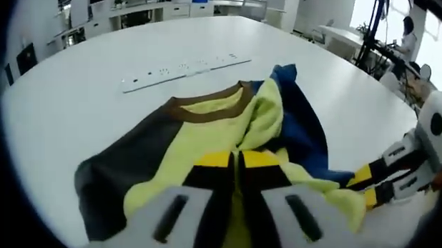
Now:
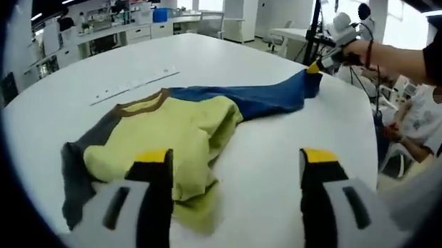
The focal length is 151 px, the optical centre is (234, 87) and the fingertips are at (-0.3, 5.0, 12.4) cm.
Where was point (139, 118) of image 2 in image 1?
[217, 128]
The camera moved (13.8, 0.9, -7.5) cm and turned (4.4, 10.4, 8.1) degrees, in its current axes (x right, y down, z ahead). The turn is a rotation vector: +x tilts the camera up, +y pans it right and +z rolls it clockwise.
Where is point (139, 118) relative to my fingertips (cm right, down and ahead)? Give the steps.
Match in image 1: (217, 128)
Lens distortion: too large to triangulate
Depth by eye ≈ 24.7 cm
Right of the camera ≈ -18.3 cm
Down from the camera ≈ 6.0 cm
Offset = (right, down, depth) − fingertips = (-18.3, 6.0, 24.7) − (-0.3, 5.0, 12.4) = (-18.0, 1.0, 12.3) cm
Between the fingers? no
